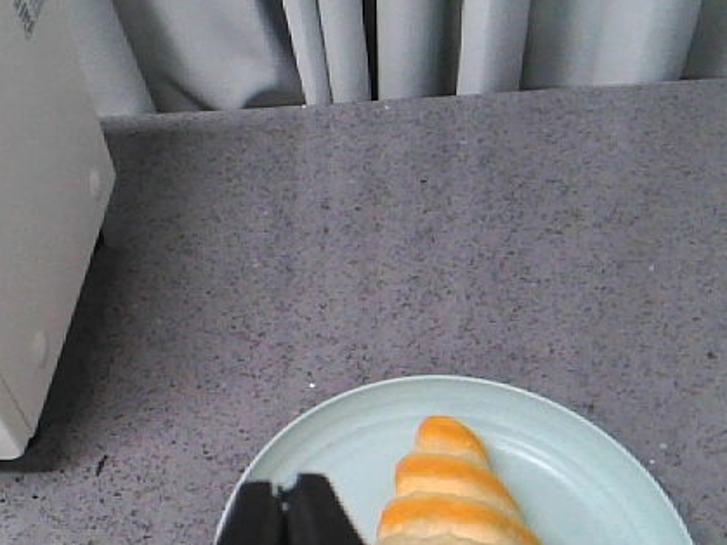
Question: is the spot at 391,321 nearer to camera compared to the spot at 386,84
Answer: Yes.

Question: Is the spot at 661,127 farther from the camera than the spot at 61,294, or is it the other way around? Tell me briefly.
Answer: The spot at 661,127 is the farther one.

Question: How far is the spot at 569,308 from the spot at 295,176? Tell me briefly.
Answer: My estimate is 198 millimeters.

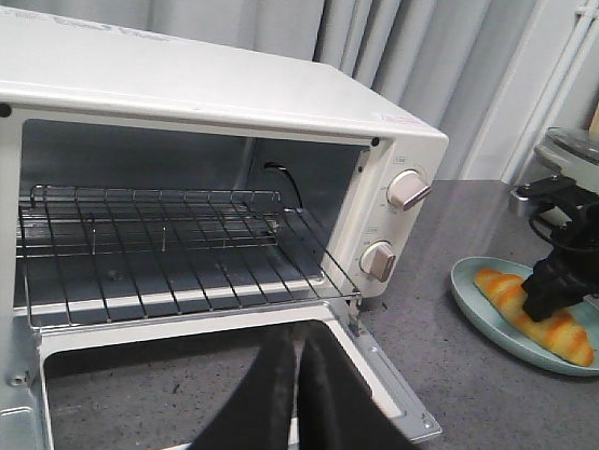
Question: is the spot at 272,219 nearer to camera compared to the spot at 340,207
Answer: No.

Question: Is the spot at 4,360 farther from the camera than the spot at 427,276, or is it the other way around? Tell me briefly.
Answer: The spot at 427,276 is the farther one.

Question: How far is the spot at 189,341 from the spot at 427,276? Tell me briefly.
Answer: My estimate is 322 millimeters.

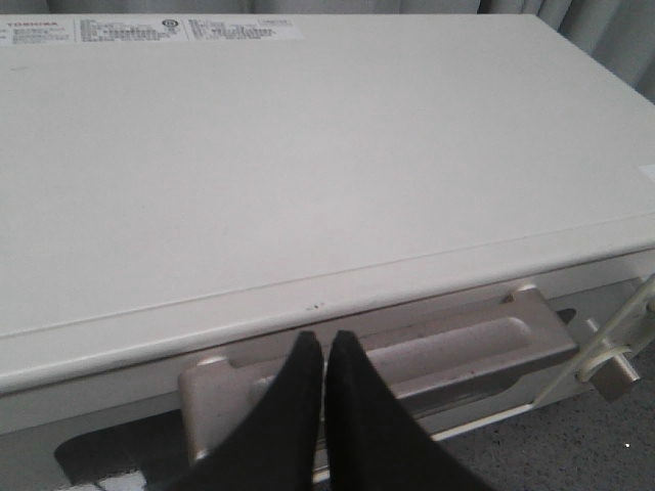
Question: is the spot at 108,162 nearer to camera compared to the spot at 463,149
Answer: Yes.

Question: Is the spot at 450,305 farther from the camera than the spot at 47,84, or is it the other way around? Tell me briefly.
Answer: The spot at 47,84 is the farther one.

Question: How far is the spot at 377,346 from the spot at 349,408? Tell me briefly.
Answer: My estimate is 76 millimeters.

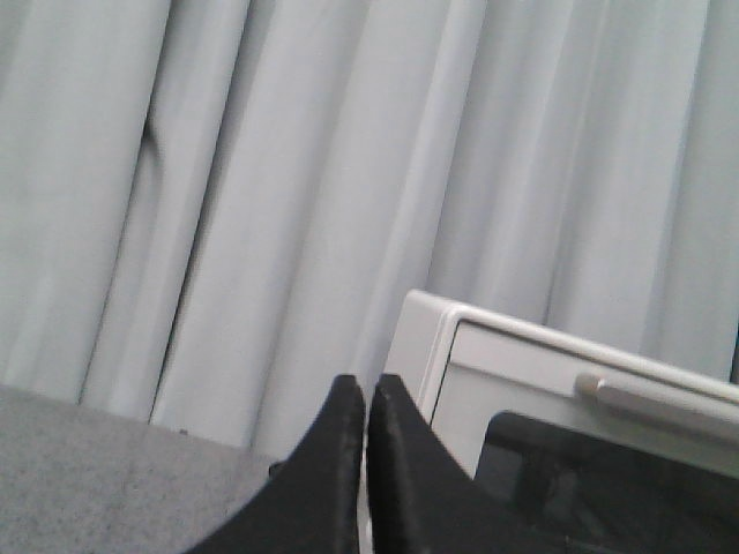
Question: is the spot at 637,87 nearer to camera compared to the spot at 654,364
Answer: No.

Question: How far is the spot at 634,65 from the spot at 144,296? Tell me briefly.
Answer: My estimate is 609 millimeters.

